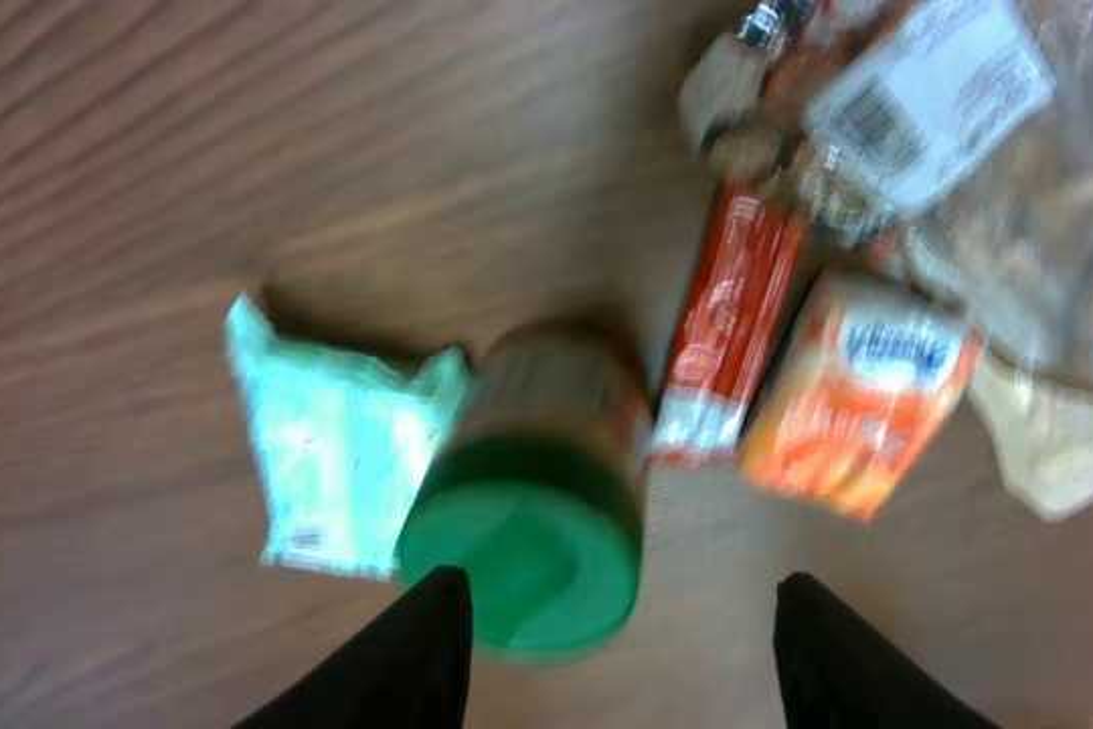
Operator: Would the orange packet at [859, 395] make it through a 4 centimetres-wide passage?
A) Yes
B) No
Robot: B
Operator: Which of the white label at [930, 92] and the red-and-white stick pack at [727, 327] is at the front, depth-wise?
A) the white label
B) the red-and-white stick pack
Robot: A
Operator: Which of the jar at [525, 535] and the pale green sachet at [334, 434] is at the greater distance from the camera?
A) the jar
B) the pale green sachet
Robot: B
